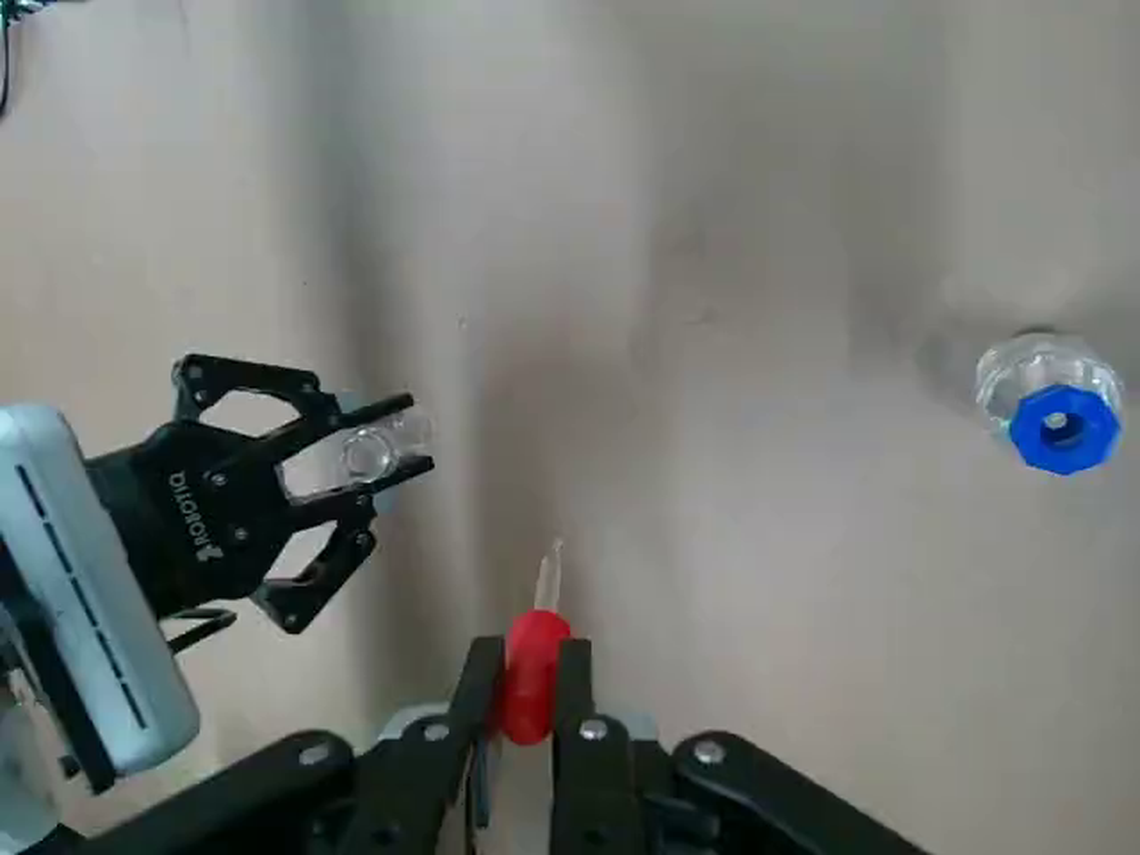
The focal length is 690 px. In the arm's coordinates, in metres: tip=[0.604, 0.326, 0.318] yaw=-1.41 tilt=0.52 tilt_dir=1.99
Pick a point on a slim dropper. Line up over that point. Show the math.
Slim dropper: at (529, 686)
Going straight down, the gripper lands at: (808, 409)
Error right in the picture ≈ 0.007 m (as if seen from straight overhead; perspective puts the point's pixel left of the landing spot)
Error up in the picture ≈ 0.005 m (as if seen from straight overhead; perspective puts the point's pixel below the landing spot)
Picture right, in the arm's axes = (cos(yaw), sin(yaw)) = (cos(-1.41), sin(-1.41)) = (0.160, -0.987)
Picture up, in the arm's axes = (-sin(yaw), cos(yaw)) = (0.987, 0.160)
Move = error right * picture right + error up * picture up = 0.007 * (0.160, -0.987) + 0.005 * (0.987, 0.160) = (0.006, -0.006) m
Target = tip + move = (0.604, 0.326) + (0.006, -0.006) = (0.610, 0.320) m
Length of the move = sqrt(0.006^2 + (-0.006)^2) = 0.008 m
Lined up already (within 0.02 m)? 0.008 < 0.02, so yes
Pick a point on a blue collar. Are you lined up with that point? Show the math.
Blue collar: at (1069, 428)
Going straight down, the gripper lands at: (808, 409)
Error right in the picture ≈ 0.121 m
Error up in the picture ≈ 0.021 m (as if seen from straight overhead; perspective puts the point's pixel below the landing spot)
Picture right, in the arm's axes = (cos(yaw), sin(yaw)) = (cos(-1.41), sin(-1.41)) = (0.160, -0.987)
Picture up, in the arm's axes = (-sin(yaw), cos(yaw)) = (0.987, 0.160)
Move = error right * picture right + error up * picture up = 0.121 * (0.160, -0.987) + 0.021 * (0.987, 0.160) = (0.040, -0.116) m
Target = tip + move = (0.604, 0.326) + (0.040, -0.116) = (0.644, 0.210) m
Length of the move = sqrt(0.040^2 + (-0.116)^2) = 0.123 m
Lined up (within 0.02 m)? 0.123 >= 0.02, so no
